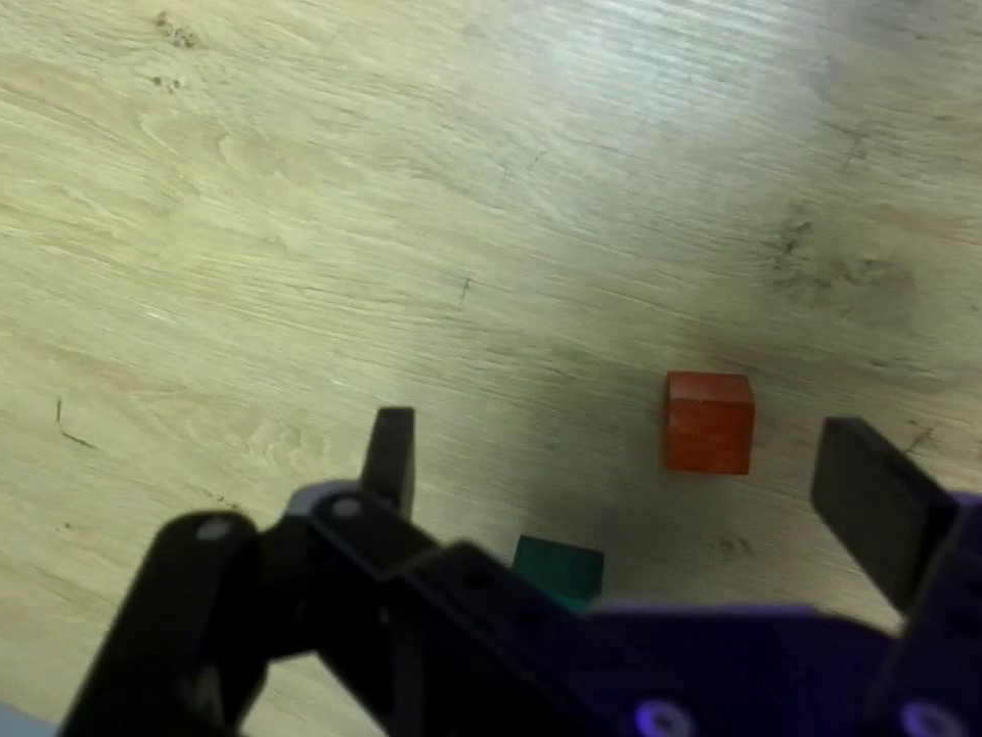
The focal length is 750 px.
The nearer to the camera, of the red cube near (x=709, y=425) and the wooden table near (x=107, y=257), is the red cube.
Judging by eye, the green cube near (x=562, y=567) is 41.4 centimeters from the camera.
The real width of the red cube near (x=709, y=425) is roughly 4.1 centimeters.
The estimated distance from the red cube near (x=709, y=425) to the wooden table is 35.2 centimeters.
